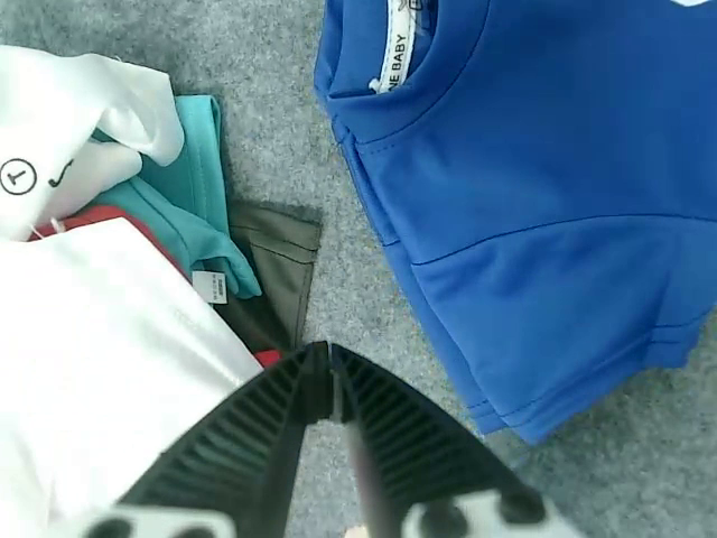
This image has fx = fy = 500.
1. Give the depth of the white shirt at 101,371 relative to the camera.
171 millimetres
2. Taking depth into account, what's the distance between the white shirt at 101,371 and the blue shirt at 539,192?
182 millimetres
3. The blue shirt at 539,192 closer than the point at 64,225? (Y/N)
N
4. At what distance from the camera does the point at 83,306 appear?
165 millimetres
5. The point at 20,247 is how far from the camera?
158 millimetres
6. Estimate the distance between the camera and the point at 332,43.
200 millimetres
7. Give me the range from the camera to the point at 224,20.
216 millimetres
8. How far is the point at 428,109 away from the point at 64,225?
141 millimetres
